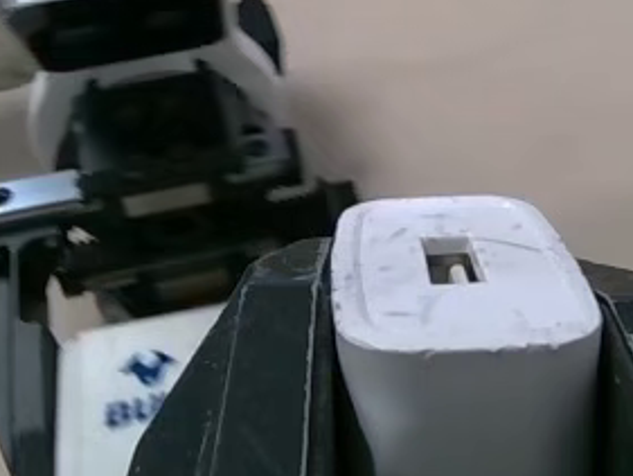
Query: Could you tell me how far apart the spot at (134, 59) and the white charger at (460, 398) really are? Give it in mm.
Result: 151 mm
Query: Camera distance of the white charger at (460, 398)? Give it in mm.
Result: 68 mm
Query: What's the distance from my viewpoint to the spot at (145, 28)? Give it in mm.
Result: 185 mm
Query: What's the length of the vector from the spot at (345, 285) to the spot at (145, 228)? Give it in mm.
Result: 145 mm
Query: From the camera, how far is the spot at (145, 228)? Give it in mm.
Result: 214 mm
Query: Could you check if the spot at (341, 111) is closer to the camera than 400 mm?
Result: yes
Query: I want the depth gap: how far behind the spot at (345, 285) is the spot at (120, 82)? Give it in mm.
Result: 135 mm
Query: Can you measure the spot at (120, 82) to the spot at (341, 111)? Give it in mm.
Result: 114 mm
